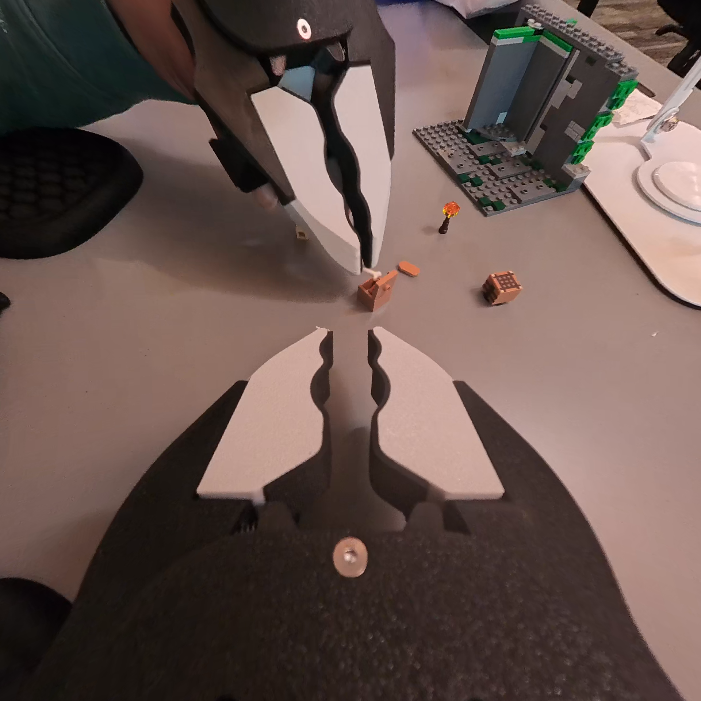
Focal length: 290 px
Along the viewing direction, how far away is the point at x=61, y=697 in m? 0.04
Give me the range from the camera to the point at x=73, y=513. In m, please. 0.14
Camera-wise, the point at x=597, y=289 or the point at x=183, y=530, which is closer? point at x=183, y=530
